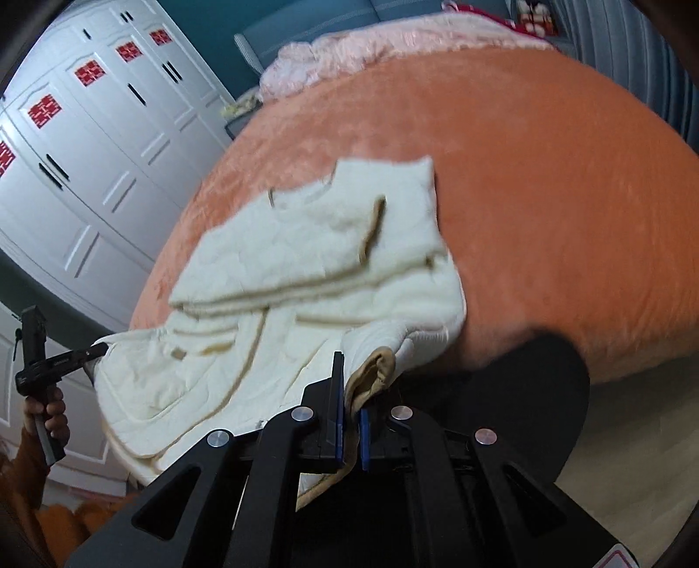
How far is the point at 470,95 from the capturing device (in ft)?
1.697

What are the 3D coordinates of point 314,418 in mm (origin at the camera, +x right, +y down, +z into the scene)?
(-11, 37, 74)

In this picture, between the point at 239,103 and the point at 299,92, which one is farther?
the point at 239,103

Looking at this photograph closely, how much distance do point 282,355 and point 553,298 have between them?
0.299 meters

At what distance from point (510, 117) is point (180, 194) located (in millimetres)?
1742

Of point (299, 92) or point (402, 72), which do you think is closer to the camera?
point (402, 72)

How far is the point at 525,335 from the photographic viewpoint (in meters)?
0.227

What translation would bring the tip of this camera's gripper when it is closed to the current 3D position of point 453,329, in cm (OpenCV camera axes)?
(9.8, -0.2, 11.8)

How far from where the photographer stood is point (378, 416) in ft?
0.257

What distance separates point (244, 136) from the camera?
3.410 feet

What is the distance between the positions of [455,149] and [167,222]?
1.562 meters

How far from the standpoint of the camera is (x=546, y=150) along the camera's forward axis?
32.9cm

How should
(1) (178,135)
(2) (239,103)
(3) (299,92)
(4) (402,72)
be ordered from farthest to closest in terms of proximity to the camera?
(2) (239,103)
(1) (178,135)
(3) (299,92)
(4) (402,72)

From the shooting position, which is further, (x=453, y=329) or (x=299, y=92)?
(x=299, y=92)

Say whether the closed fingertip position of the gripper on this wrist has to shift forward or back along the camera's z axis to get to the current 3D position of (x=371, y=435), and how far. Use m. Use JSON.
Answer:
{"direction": "back", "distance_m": 0.058}

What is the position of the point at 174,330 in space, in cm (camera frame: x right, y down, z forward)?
(-31.0, 6.4, 40.1)

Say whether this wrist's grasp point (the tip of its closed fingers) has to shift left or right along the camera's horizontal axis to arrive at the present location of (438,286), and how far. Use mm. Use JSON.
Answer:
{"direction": "right", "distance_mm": 88}

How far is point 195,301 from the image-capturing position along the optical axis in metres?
0.381

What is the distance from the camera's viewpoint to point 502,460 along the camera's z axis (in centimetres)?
5.3

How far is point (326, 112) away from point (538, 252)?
0.828 meters

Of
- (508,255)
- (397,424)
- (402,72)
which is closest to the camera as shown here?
(397,424)

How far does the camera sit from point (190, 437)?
25.3 cm

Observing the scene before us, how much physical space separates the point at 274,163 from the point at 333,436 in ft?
2.554

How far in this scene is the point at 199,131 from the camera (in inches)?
59.01

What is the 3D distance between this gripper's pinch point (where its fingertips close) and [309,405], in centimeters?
5.1

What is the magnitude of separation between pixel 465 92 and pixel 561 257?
0.580m

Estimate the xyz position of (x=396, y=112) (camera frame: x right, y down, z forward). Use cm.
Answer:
(11.9, -46.5, 57.9)
